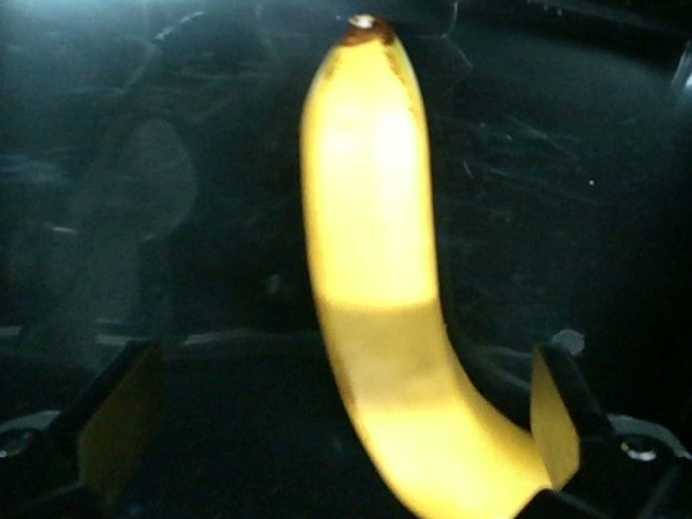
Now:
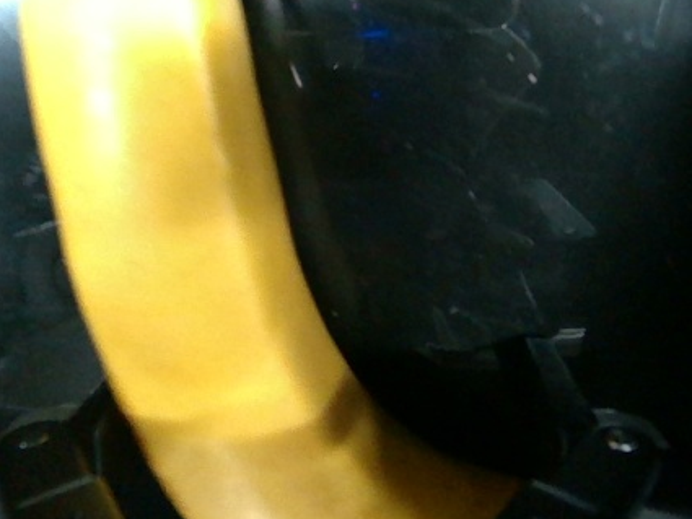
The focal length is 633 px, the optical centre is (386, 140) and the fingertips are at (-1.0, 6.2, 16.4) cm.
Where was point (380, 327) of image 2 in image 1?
[472, 336]
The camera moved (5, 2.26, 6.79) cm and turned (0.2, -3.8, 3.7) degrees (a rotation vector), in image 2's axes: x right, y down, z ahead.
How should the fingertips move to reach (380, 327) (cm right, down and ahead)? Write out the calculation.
Match in image 1: (472, 336)
Lens distortion: small
With the camera's turn undone = (472, 336) rotated by (-0.2, 3.8, -3.7) degrees = (528, 333)
Disparity in x = 528 − 380 = 148 px
Pixels from centre = 528 − 386 = 142 px
Depth = (focal length × move right − pixels from centre × move ahead) / disparity = (633 × 5 − 142 × 6.79) / 148 = (3165 − 964.18) / 148 = 2200.82 / 148 = 14.9 cm
Right of the camera = (x − centre x) × depth / focal length = (380 − 386) × 14.9 / 633 = -0.1 cm
Down from the camera = (y − centre y) × depth / focal length = (327 − 140) × 14.9 / 633 = 4.4 cm
Offset = (right, down, depth) − fingertips = (-0.1, 4.4, 14.9) − (-1.0, 6.2, 16.4) = (0.9, -1.8, -1.5) cm
If I closed now, would that point be between the fingertips? no
